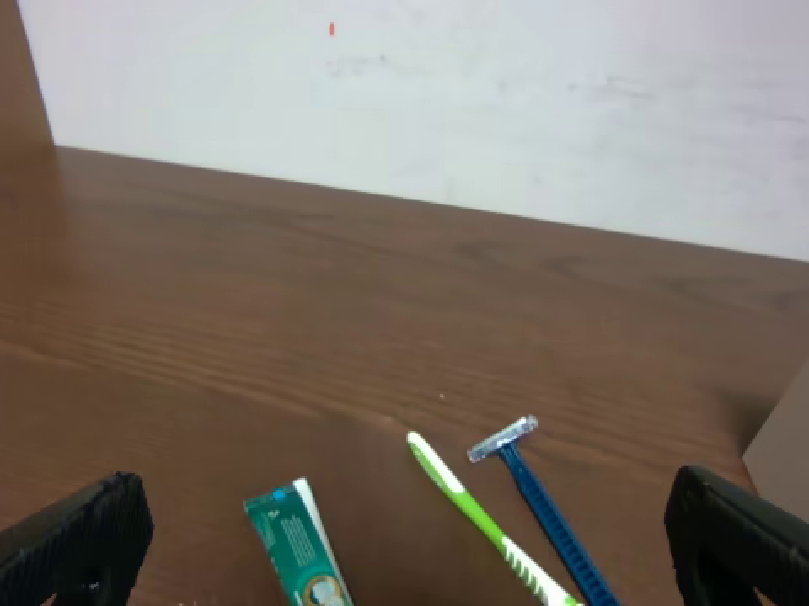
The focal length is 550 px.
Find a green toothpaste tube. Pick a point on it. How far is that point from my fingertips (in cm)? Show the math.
Where the fingertips would meet: at (389, 497), depth ≈ 9.5 cm
Green toothpaste tube: at (299, 542), depth ≈ 24.8 cm
Forward = object depth - fingertip depth = 24.8 - 9.5 = 15.3 cm
Right of the fingertips ≈ -4.3 cm
Down from the fingertips ≈ 7.5 cm
Distance = √(forward² + right² + down²) = √(15.3² + (-4.3)² + 7.5²) = 17.6 cm
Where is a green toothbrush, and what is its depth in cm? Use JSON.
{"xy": [486, 531], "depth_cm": 26.9}
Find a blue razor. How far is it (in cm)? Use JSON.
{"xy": [535, 495], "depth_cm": 28.9}
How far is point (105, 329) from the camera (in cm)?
38.7
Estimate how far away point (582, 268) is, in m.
0.519
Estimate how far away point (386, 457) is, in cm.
31.1
